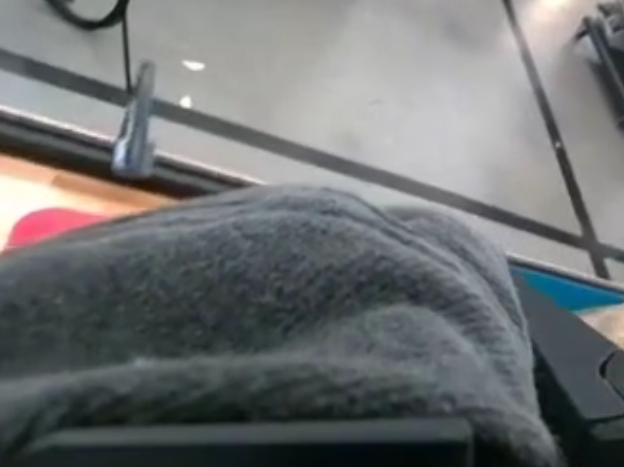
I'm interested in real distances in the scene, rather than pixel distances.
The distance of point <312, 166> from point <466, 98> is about 0.95 m.
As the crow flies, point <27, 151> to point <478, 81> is 2.41 m.
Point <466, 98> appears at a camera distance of 2.46 m.
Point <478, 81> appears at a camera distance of 2.58 m.
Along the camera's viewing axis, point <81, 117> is 1.64 m out.
